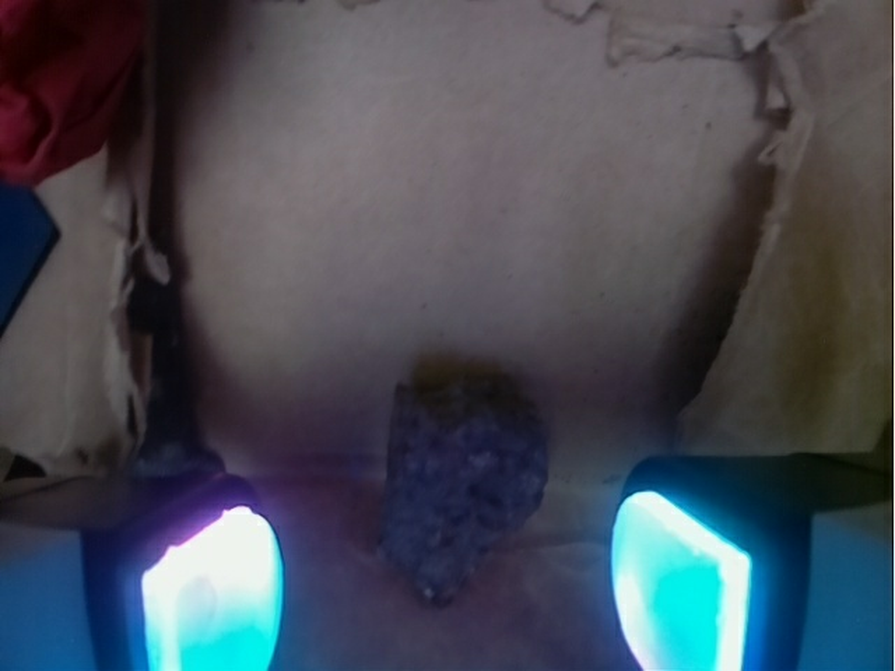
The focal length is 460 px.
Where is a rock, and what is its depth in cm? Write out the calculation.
Pixel: (467, 439)
Edges: (386, 482), (541, 496)
Size in pixels = sqrt((541 - 386)^2 + (496 - 482)^2) = 156 px
Real size: about 2.9 cm
Distance from the camera = focal length * real size / size in pixels = 460 * 2.9 / 156 = 8.6 cm
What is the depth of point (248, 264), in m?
0.091
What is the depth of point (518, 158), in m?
0.082
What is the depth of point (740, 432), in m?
0.087
